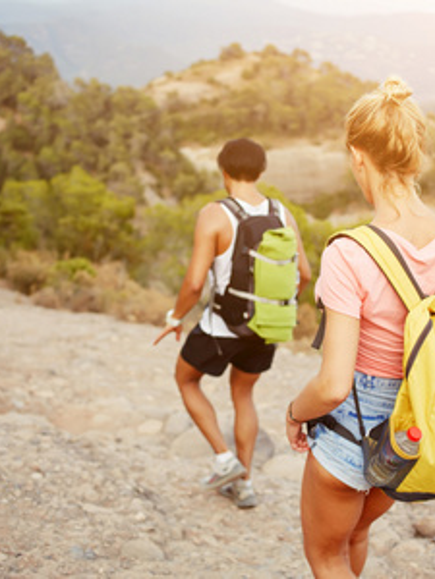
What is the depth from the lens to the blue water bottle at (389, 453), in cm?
135.4
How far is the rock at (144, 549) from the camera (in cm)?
246.5
